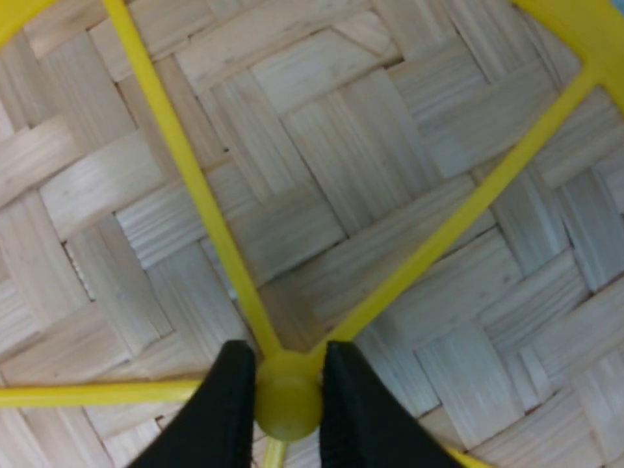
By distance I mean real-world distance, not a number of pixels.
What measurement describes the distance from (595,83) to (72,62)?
13.5 cm

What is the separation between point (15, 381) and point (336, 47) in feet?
0.38

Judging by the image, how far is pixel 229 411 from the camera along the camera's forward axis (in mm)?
87

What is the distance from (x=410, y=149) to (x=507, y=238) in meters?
0.03

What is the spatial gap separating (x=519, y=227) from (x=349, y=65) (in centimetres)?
5.9

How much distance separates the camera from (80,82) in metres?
0.15

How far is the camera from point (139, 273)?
141mm

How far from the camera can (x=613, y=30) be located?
0.523ft

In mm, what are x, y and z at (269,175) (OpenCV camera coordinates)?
(-11, -15, 147)

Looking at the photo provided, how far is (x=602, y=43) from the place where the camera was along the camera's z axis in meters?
0.16

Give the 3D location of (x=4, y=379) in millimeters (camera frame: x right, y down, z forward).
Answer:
(-77, 37, 144)

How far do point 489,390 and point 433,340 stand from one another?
0.02 metres

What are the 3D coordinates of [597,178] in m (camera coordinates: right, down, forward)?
(0.072, -0.014, 0.154)

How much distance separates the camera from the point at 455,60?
0.15m

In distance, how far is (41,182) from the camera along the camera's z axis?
14.3cm

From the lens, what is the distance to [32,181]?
0.471 feet

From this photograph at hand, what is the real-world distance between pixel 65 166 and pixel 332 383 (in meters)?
0.09

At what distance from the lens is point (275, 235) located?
0.475 ft
